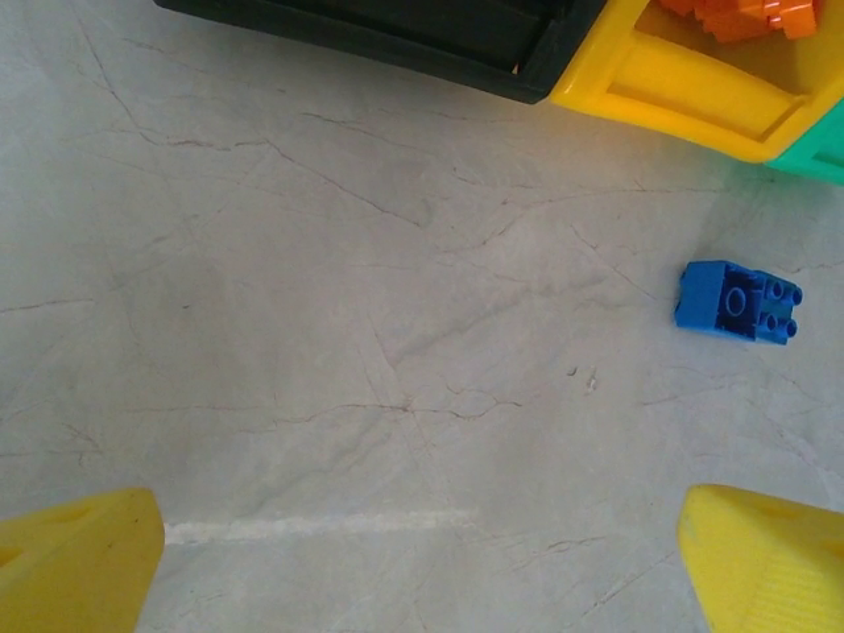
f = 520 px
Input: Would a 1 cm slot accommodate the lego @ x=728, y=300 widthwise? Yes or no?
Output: no
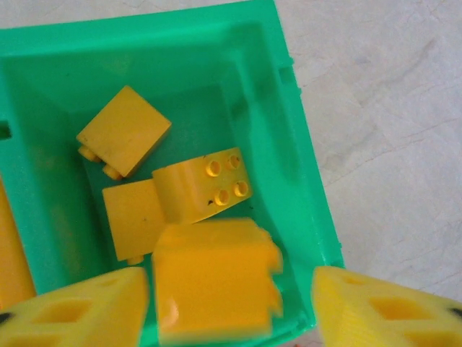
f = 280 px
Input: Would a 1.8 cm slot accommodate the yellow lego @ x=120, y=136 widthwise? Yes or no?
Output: no
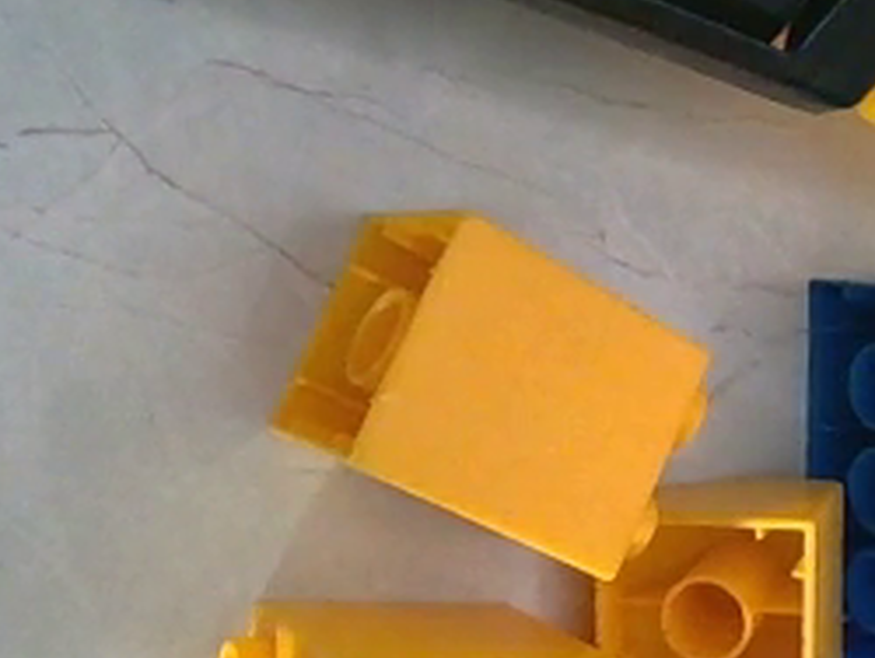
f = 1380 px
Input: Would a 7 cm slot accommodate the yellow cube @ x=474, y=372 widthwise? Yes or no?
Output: yes
